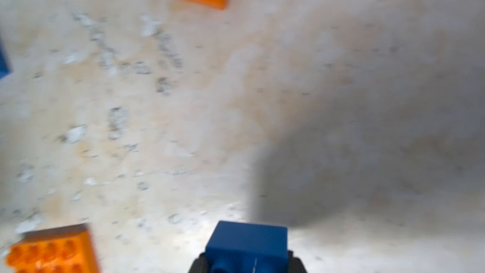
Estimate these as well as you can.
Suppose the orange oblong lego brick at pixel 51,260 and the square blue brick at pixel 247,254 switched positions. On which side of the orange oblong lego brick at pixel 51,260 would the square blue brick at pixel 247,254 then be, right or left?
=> left
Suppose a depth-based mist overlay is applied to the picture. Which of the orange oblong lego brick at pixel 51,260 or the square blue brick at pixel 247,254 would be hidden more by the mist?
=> the orange oblong lego brick
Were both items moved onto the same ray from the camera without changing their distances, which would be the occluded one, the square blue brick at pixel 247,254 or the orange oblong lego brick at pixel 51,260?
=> the orange oblong lego brick
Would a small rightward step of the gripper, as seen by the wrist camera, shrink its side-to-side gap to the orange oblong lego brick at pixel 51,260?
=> no
